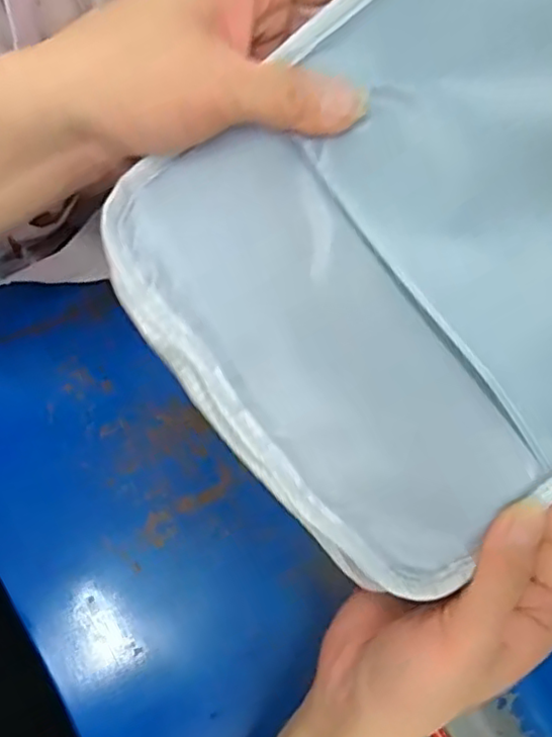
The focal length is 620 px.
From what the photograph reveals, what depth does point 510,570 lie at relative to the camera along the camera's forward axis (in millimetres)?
252

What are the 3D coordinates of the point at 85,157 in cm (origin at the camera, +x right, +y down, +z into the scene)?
(-8.1, -8.2, 28.5)

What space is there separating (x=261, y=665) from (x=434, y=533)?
19.2 centimetres

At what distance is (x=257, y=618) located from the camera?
0.391 meters

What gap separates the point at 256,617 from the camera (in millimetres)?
391

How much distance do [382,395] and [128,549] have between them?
218 millimetres

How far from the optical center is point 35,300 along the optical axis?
1.516ft

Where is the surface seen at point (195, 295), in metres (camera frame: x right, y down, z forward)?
(-0.035, -0.026, 0.277)

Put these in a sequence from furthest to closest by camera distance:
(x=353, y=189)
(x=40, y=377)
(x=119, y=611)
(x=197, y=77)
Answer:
(x=40, y=377)
(x=119, y=611)
(x=353, y=189)
(x=197, y=77)

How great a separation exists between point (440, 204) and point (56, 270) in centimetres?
27.7

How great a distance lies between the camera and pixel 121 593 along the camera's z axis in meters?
0.391

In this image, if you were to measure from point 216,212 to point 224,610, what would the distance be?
25.3cm

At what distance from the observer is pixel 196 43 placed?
258mm

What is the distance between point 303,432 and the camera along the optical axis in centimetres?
27.5

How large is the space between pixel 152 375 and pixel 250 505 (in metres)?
0.115

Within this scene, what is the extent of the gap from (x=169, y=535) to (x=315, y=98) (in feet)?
0.864

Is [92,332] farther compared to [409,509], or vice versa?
[92,332]

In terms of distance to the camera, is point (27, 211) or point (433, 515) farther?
point (27, 211)

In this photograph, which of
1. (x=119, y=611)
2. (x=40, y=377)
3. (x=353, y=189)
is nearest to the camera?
(x=353, y=189)

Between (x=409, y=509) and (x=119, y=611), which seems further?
(x=119, y=611)

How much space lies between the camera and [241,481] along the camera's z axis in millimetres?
412

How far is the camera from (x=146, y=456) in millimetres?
419

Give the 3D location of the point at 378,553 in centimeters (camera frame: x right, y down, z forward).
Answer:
(4.4, 8.2, 25.8)
